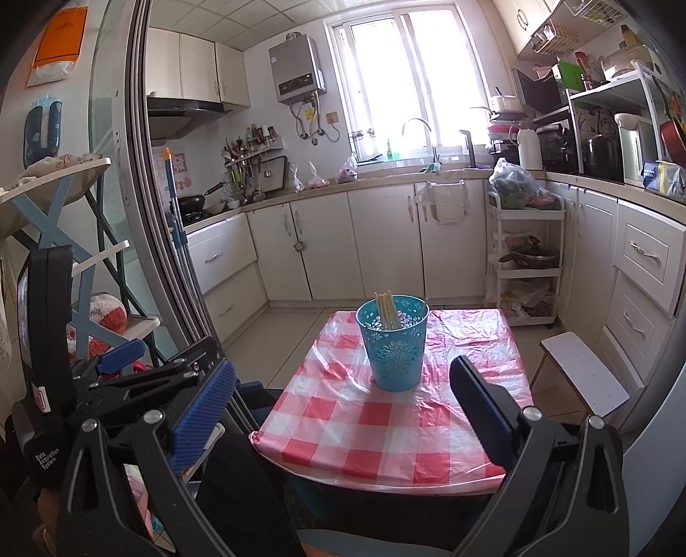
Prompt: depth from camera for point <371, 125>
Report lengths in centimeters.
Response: 167.9 centimeters

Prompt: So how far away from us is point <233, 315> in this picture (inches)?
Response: 61.4 inches

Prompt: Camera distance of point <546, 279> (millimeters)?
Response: 1064 millimeters

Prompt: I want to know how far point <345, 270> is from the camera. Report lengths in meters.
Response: 1.596 meters

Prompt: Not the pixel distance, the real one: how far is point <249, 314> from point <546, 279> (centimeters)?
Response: 181.8 centimeters

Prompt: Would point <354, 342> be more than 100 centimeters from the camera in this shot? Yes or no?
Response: No

